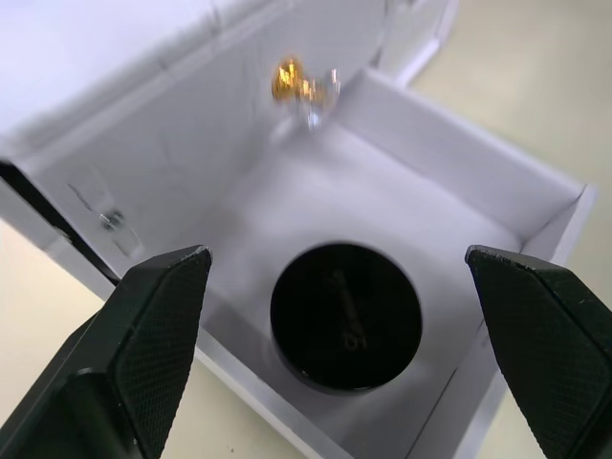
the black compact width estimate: 49mm.
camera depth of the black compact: 120mm.
